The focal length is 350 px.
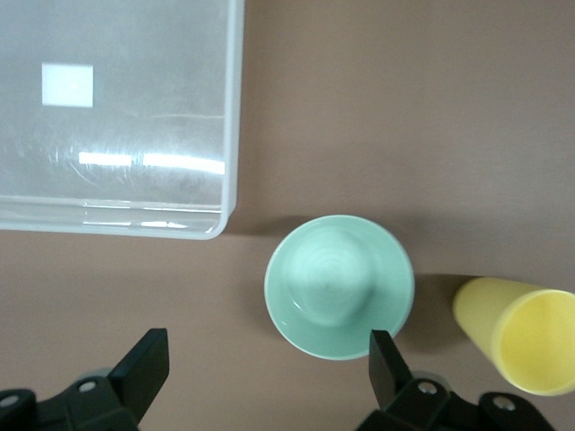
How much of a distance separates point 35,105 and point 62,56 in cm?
5.1

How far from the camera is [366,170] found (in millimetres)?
319

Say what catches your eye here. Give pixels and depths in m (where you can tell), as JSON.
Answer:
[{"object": "clear box", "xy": [233, 108]}, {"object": "bowl", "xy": [340, 286], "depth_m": 0.326}, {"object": "cup", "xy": [521, 337], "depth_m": 0.304}]

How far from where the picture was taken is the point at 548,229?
0.324 metres

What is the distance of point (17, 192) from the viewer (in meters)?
0.319

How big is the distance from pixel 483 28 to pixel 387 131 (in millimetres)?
126

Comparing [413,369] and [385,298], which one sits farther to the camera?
[413,369]

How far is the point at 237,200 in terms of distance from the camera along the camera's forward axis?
32.1cm

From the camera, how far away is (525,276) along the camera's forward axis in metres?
0.328

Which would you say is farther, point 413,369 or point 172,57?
point 413,369

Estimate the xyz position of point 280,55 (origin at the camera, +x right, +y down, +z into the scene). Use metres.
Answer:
(-0.009, -0.147, 0.311)

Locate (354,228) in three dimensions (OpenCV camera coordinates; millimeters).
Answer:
(56, 8, 306)

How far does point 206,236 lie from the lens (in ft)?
0.735

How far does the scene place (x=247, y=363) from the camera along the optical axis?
1.086ft

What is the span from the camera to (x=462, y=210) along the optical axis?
0.322m

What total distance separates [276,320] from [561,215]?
0.281 metres

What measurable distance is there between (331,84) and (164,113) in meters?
0.153
